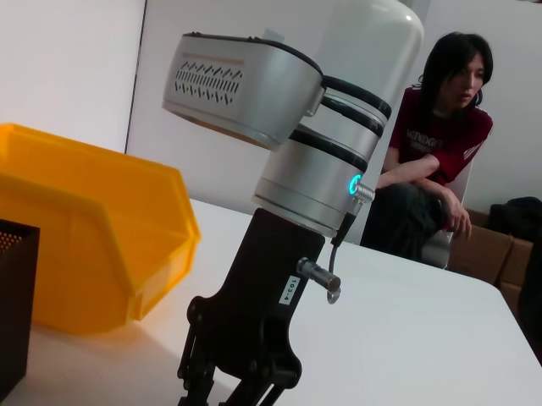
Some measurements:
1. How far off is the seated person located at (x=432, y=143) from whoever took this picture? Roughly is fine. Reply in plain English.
The seated person located at (x=432, y=143) is at a depth of 6 feet.
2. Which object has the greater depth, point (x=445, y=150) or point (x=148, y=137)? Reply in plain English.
Of the two, point (x=445, y=150) and point (x=148, y=137), the farther is point (x=445, y=150).
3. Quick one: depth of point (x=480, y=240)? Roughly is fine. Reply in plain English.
From the viewpoint of this photo, point (x=480, y=240) is 8 feet away.
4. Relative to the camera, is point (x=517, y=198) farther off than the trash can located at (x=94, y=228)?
Yes
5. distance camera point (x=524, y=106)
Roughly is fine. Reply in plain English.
From the viewpoint of this photo, point (x=524, y=106) is 9 feet away.
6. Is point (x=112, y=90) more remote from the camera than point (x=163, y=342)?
Yes
